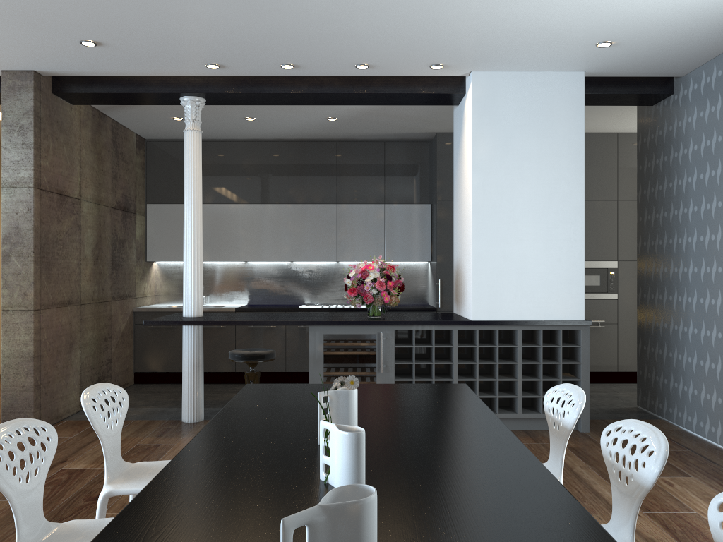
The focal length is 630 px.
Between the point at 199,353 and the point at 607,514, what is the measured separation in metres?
3.58

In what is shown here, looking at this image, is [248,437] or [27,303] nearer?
[248,437]

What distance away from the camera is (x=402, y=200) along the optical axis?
7847 mm

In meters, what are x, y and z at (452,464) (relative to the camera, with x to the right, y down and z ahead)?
(0.29, 0.62, 1.99)

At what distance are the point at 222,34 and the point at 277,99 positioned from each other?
1295 mm

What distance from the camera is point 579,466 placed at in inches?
170

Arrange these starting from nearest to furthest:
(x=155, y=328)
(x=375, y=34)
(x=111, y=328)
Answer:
1. (x=375, y=34)
2. (x=111, y=328)
3. (x=155, y=328)

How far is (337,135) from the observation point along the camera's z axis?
7603 mm

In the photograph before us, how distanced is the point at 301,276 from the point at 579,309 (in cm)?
400

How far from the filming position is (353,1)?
3.83m

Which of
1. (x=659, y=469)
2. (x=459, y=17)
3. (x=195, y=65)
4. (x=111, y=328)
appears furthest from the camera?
(x=111, y=328)

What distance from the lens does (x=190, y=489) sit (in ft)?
5.78

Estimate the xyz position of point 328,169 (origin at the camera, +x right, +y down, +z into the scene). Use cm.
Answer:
(-41, -128, 784)

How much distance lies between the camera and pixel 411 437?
7.59 ft

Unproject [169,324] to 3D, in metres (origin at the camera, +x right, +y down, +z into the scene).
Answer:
(-1.58, 0.44, 5.16)

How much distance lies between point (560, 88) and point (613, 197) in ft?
8.91

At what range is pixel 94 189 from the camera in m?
6.33

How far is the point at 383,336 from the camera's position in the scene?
5.21 metres

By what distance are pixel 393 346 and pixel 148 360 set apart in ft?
11.7

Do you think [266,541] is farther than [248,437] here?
No

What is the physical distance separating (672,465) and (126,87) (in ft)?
17.2

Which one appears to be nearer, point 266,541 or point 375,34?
point 266,541

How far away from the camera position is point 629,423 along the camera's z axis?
2171mm
